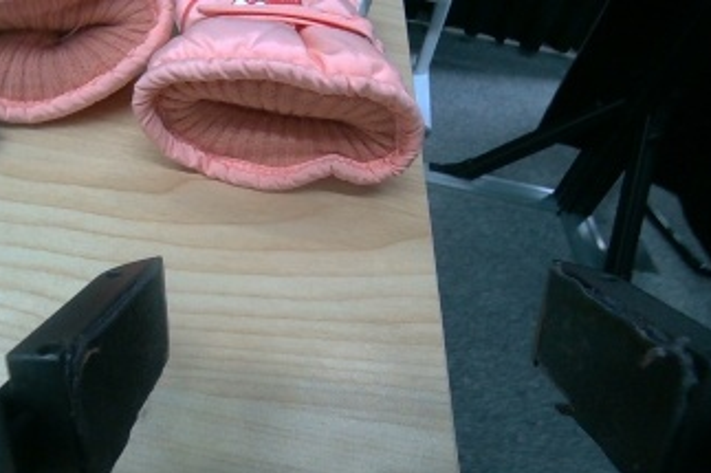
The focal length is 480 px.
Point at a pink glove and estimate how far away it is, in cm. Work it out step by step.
Pixel: (274, 104)
Edges: (135, 94), (406, 94)
Size in the image = 406 - 135 = 271 px
Real size ≈ 8.8 cm
Depth = focal length · real size / size in the image = 480 · 8.8 / 271 = 15.6 cm
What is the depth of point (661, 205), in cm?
128.1
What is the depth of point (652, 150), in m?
1.00
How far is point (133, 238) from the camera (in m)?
0.16
